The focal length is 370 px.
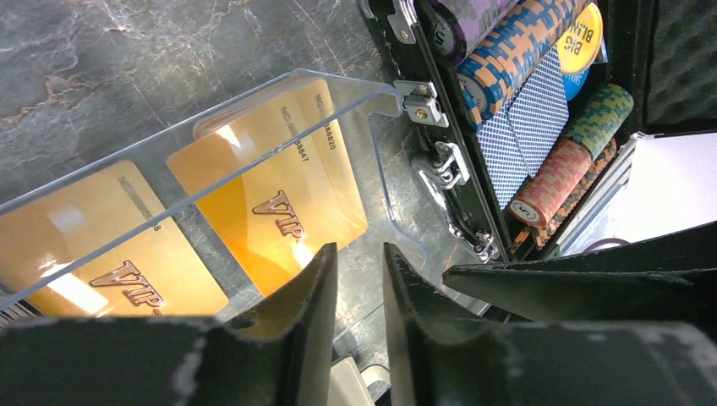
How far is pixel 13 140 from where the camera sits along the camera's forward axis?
0.383 ft

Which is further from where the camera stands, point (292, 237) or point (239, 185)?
point (292, 237)

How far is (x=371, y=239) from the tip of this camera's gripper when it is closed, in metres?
0.09

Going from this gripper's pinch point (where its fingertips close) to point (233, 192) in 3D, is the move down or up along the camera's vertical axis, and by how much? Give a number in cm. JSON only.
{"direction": "up", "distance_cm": 2.3}

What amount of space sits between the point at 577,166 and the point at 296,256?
0.24 meters

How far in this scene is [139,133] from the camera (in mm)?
137

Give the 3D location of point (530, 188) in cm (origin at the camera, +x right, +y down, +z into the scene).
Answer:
(13.3, -1.3, 29.3)

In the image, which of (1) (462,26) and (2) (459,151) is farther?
(2) (459,151)

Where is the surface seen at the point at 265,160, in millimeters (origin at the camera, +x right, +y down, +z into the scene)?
(-39, -17, 144)

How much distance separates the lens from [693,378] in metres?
0.03

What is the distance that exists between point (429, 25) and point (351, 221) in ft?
0.33

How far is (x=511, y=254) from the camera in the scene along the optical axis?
290mm

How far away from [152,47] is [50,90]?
0.03 m

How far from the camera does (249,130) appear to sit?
5.46 inches

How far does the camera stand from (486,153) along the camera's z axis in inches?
9.33

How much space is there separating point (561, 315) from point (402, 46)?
13.8cm

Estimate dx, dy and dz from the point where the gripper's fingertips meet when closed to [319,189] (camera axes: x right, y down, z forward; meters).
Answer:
(-0.019, -0.025, 0.022)

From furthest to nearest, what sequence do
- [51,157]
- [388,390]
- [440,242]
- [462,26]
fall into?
[388,390] > [440,242] > [462,26] > [51,157]

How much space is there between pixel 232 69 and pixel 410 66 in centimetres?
7.9

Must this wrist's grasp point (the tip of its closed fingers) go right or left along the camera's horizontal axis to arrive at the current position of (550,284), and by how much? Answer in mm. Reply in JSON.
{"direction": "right", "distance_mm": 77}

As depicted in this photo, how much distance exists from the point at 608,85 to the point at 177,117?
0.34m

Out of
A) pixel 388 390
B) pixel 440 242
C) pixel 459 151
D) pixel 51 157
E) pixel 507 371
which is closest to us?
pixel 507 371

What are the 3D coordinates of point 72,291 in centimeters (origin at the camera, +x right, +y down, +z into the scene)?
(-11.2, 3.3, 13.9)

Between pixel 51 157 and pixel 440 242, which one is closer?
pixel 51 157

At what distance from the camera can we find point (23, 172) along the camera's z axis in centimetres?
12.1

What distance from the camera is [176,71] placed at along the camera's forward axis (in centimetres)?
13.7

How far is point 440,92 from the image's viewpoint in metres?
0.17
